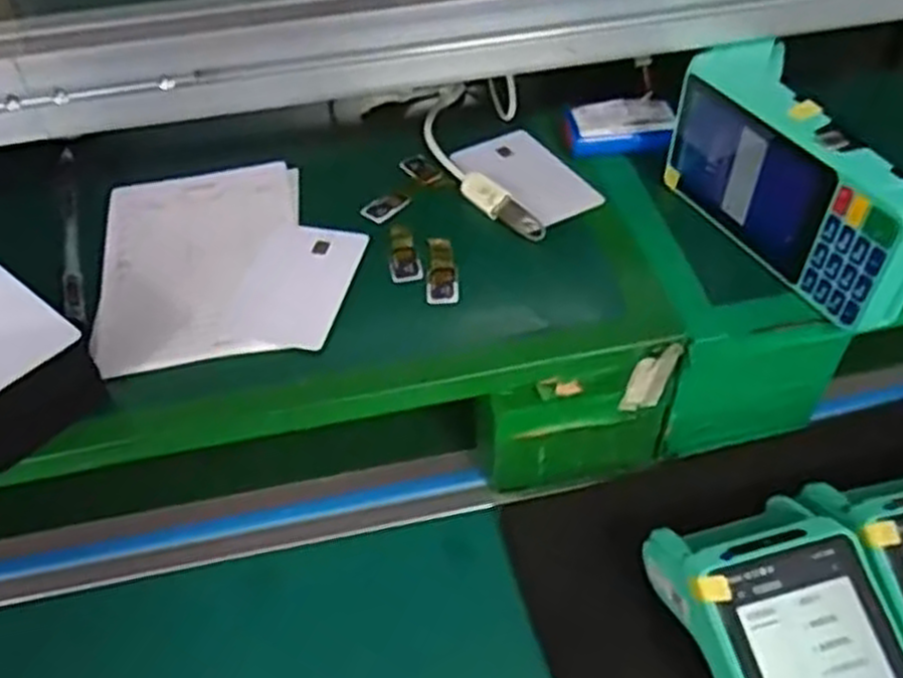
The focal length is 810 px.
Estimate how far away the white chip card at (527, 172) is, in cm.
47.6
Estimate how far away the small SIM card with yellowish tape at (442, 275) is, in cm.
42.1
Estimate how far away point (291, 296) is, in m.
0.413
